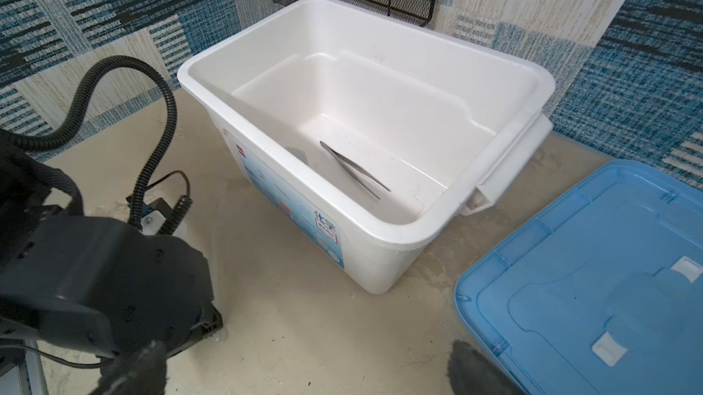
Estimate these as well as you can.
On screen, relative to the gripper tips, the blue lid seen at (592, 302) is higher.
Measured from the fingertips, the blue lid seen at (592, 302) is 366 mm away.
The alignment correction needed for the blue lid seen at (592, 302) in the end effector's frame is 299 mm to the right and 140 mm down.
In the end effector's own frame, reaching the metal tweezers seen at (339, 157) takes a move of 55 mm to the right, 66 mm down and 374 mm forward.
